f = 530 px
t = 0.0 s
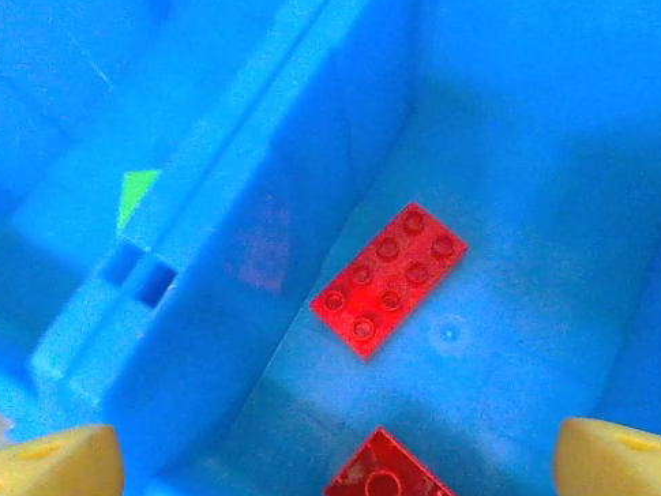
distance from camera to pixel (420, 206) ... 228 mm
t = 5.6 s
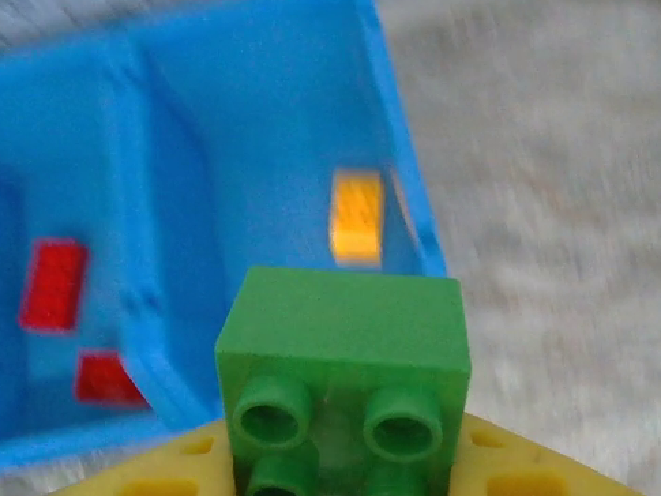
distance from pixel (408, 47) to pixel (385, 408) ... 396 mm
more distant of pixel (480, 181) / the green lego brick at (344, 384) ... Pixel (480, 181)
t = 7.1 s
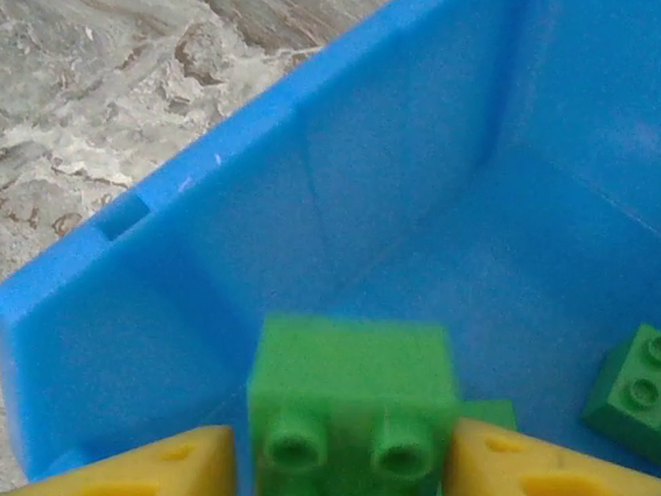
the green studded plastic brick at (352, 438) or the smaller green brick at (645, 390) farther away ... The smaller green brick
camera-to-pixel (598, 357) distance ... 197 mm
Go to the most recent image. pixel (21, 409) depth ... 123 mm
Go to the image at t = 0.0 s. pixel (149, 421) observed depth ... 152 mm
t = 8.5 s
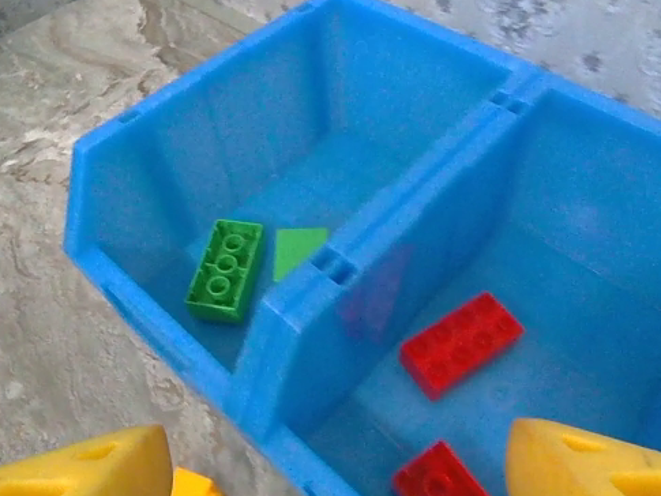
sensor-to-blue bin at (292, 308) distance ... 209 mm
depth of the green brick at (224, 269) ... 335 mm
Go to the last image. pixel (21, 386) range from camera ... 315 mm
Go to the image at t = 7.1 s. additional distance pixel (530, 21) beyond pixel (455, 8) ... 32 mm
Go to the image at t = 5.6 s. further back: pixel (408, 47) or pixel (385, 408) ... Pixel (408, 47)
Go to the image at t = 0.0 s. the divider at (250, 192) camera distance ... 145 mm
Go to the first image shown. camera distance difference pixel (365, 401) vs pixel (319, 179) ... 34 mm
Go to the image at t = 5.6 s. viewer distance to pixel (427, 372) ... 67 mm
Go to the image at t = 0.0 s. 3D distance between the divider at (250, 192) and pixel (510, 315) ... 137 mm
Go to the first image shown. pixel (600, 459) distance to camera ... 79 mm
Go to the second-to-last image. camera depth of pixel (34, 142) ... 285 mm
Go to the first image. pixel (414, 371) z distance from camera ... 225 mm
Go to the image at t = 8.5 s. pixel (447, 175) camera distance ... 247 mm
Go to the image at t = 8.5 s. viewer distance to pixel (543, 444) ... 79 mm
